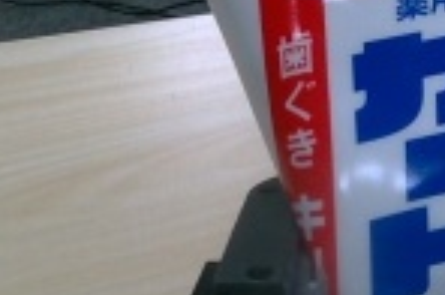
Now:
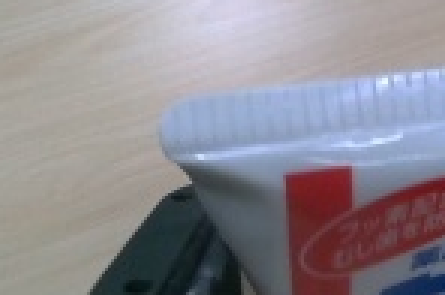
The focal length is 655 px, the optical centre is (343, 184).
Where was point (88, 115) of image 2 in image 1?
[102, 265]
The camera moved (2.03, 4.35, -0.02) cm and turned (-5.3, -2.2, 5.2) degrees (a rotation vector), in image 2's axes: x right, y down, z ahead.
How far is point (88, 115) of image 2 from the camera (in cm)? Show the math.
Same point in image 1: (102, 265)
Lens distortion: small
With the camera's turn undone = (102, 265) rotated by (5.3, 2.2, -5.2) degrees = (137, 223)
Shift in y = 223 - 115 = 108 px
Pixels from centre = 223 - 184 = 39 px
Depth = (focal length * move down - pixels from centre * move ahead) / shift = (655 * 4.35 - 39 * (-0.02)) / 108 = (2849.25 - (-0.78)) / 108 = 2850.03 / 108 = 26.4 cm
